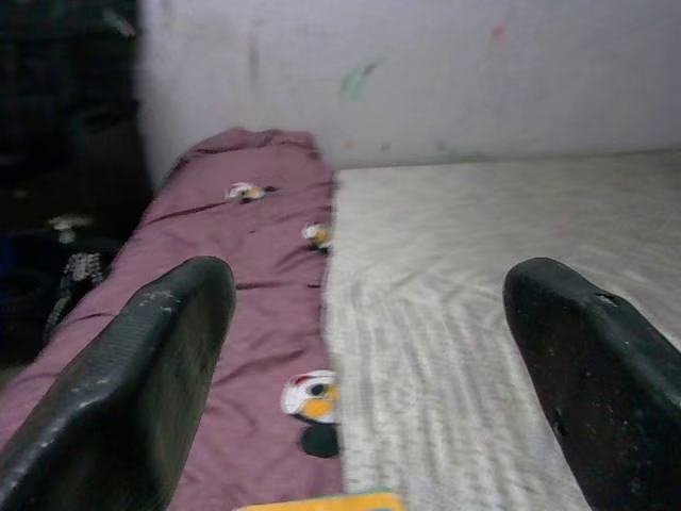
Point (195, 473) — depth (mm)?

It's roughly 485 mm from the lens.

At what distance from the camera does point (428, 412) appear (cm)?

I'd say 56.7 cm.

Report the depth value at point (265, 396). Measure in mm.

Maybe 575 mm.

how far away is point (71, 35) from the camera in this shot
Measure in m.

The depth is 0.931 m.

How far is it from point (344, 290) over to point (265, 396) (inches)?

My estimate is 11.6 in.

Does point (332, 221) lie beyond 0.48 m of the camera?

yep

